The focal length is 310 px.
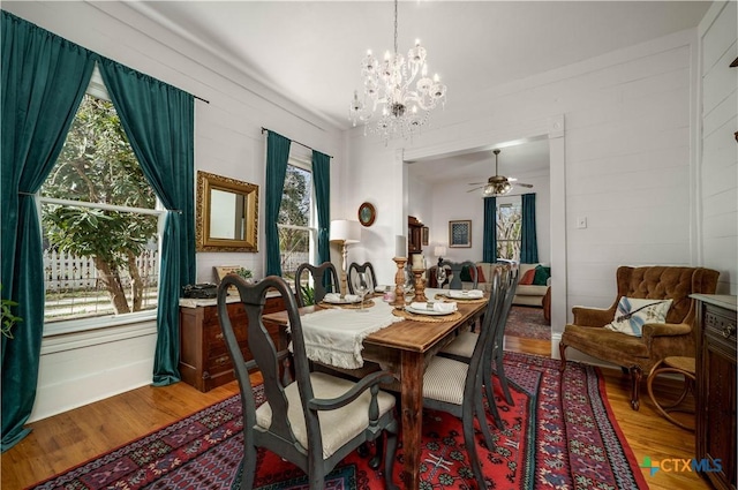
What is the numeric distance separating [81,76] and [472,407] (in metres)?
3.31

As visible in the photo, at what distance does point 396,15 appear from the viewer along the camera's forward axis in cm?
259

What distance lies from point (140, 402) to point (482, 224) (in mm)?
7178

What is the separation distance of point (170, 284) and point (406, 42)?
3.07 m

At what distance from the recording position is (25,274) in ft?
6.38

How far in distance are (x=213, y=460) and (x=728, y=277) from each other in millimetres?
3670

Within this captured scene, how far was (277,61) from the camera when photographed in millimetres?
3232

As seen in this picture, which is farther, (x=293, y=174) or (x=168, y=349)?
(x=293, y=174)

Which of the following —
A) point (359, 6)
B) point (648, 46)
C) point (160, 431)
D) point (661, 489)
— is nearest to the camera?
point (661, 489)

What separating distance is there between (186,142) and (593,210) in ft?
13.3

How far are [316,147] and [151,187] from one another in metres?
2.34

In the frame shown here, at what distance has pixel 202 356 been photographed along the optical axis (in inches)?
98.7

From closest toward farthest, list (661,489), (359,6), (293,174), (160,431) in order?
(661,489) < (160,431) < (359,6) < (293,174)

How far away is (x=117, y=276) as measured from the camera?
101 inches

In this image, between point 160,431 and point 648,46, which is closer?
point 160,431

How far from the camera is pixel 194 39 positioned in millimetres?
2908

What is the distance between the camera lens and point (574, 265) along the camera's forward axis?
129 inches

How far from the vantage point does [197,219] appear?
2.96 m

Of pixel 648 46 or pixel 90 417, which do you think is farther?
pixel 648 46

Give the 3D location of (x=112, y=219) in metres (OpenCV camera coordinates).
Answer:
(-2.10, -0.21, 2.53)

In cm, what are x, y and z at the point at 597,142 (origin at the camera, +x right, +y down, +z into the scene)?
(237, -106, 319)

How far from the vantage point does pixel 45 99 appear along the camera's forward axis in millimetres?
2049

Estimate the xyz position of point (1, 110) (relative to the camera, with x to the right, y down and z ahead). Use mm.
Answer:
(-2222, -816, 1869)
